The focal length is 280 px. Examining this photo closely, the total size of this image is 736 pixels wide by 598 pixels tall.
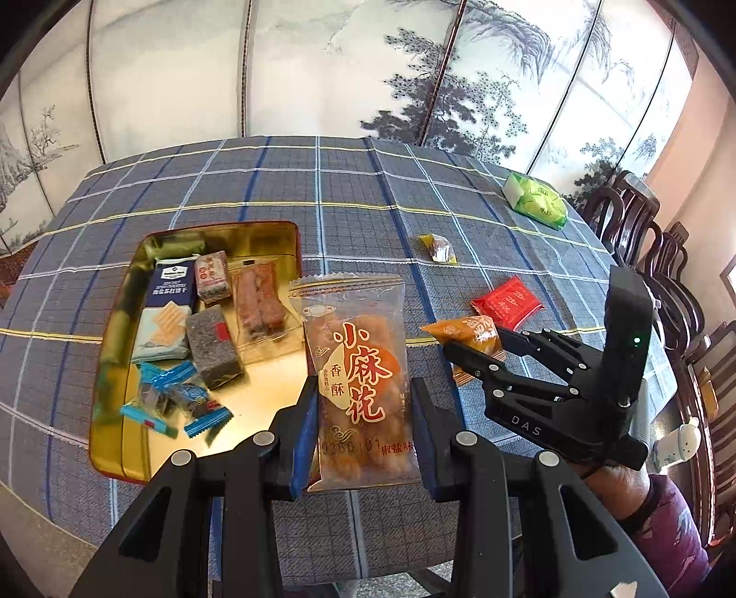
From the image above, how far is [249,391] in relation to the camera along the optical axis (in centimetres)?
21.4

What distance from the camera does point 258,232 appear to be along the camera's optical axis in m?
0.269

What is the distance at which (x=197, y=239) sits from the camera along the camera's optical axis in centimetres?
25.5

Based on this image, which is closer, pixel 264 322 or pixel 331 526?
pixel 331 526

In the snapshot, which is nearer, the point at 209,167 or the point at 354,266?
the point at 354,266

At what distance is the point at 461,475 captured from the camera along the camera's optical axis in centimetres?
6.8

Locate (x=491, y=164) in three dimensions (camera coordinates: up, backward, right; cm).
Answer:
(39.7, -63.2, 33.5)

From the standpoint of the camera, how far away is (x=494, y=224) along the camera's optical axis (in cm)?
43.3

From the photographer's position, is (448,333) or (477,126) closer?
(448,333)

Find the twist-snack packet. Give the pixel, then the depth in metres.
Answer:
(356, 373), 0.116 metres

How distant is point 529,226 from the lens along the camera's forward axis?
1.536 ft

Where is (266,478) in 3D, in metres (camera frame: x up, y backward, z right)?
(-0.047, -0.067, -0.028)

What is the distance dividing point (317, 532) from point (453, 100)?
3.006 feet

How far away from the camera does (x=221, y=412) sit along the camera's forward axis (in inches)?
7.44

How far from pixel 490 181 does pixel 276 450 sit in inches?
26.46

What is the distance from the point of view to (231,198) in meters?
0.355

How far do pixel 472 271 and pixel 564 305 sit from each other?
6.42 inches

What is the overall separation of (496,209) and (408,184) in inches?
6.96
